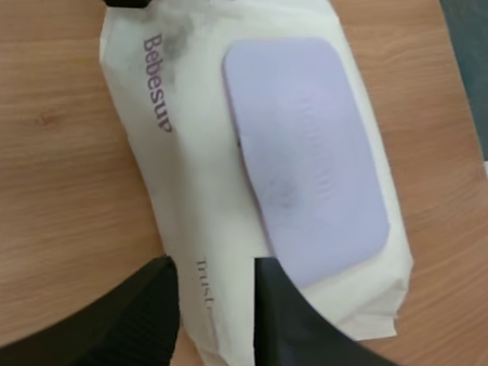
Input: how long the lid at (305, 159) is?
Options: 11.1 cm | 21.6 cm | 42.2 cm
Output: 11.1 cm
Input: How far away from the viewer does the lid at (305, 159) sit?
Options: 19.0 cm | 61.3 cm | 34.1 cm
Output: 19.0 cm
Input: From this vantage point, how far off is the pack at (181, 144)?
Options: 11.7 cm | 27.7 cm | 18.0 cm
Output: 18.0 cm
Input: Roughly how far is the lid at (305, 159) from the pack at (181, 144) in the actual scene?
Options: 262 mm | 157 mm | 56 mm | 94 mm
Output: 56 mm
